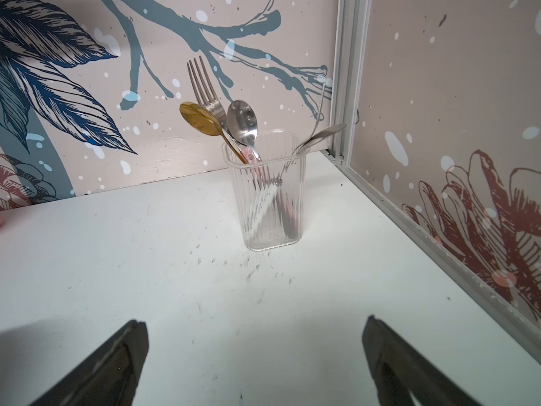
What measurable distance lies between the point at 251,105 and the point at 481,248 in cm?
43.1

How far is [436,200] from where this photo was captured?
34.9cm

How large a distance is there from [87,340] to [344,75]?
1.804 feet

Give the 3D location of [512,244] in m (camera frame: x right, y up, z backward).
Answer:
(0.258, -0.042, -0.268)

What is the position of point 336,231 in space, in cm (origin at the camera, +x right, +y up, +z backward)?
(8.5, -3.5, -30.5)

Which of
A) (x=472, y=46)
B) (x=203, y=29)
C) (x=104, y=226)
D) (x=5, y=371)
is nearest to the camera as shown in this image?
(x=5, y=371)

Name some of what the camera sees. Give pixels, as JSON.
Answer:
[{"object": "clear ribbed cutlery holder", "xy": [267, 210]}]

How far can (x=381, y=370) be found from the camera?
0.090 meters

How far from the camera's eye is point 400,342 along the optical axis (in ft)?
0.271

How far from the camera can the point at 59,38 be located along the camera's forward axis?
1.161 ft

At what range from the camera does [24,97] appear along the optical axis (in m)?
0.374

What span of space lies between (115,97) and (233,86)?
0.761 ft

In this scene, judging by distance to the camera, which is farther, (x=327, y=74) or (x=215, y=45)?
(x=327, y=74)

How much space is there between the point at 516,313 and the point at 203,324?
0.326 metres

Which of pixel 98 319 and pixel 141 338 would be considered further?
pixel 98 319

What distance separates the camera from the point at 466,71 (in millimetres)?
279

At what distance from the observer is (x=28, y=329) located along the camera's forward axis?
210 mm

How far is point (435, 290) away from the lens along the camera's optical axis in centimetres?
23.6
